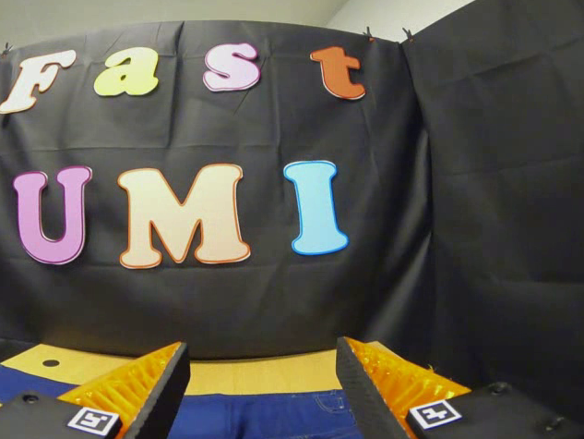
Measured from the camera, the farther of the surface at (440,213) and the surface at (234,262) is the surface at (440,213).
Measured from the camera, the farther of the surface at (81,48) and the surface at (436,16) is the surface at (436,16).
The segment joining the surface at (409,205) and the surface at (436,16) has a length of 147.4 cm.
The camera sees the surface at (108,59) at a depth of 75.5 cm.
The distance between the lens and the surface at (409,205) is 99.5 cm.
